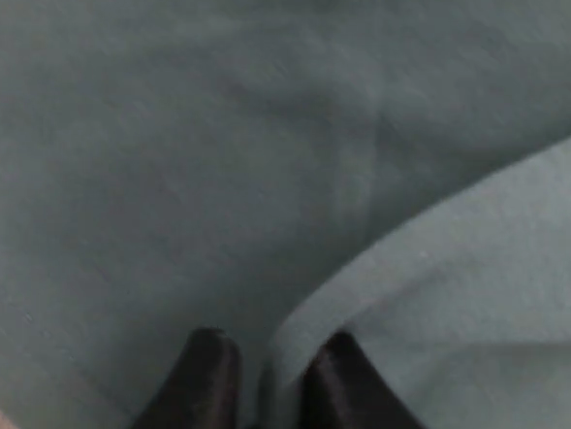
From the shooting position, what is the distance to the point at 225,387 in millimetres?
99

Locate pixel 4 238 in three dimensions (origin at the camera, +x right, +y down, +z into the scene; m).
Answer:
(-0.053, 0.004, 0.163)

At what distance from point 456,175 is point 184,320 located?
0.058 metres

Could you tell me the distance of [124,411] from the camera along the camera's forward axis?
0.576ft

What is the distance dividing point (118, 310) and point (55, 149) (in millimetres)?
34

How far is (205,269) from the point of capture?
162 mm

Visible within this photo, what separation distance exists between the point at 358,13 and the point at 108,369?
0.085m

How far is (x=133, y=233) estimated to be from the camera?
16.1 cm

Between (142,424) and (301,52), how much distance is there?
0.241 feet

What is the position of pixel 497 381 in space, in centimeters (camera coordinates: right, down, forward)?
(3.6, 2.8, 15.3)

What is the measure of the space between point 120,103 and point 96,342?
0.050 meters

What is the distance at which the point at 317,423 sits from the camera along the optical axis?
4.03 inches

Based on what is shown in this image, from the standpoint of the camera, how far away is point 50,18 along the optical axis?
14.4cm

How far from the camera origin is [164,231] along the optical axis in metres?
0.161

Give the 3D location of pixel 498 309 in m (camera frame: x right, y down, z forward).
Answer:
(0.035, 0.015, 0.145)

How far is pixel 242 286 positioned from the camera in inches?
6.36

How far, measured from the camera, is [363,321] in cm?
14.5

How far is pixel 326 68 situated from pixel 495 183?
3.3 cm
